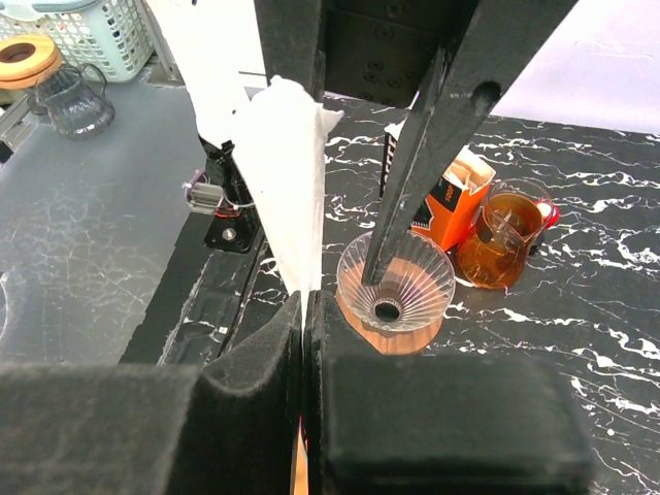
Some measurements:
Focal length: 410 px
### the pitcher at <80, 112>, width
roughly 121 mm

### Depth estimate for the pitcher at <80, 112>, please.
About 708 mm from the camera.

### In this picture, how far from the camera is the filter?
About 379 mm.

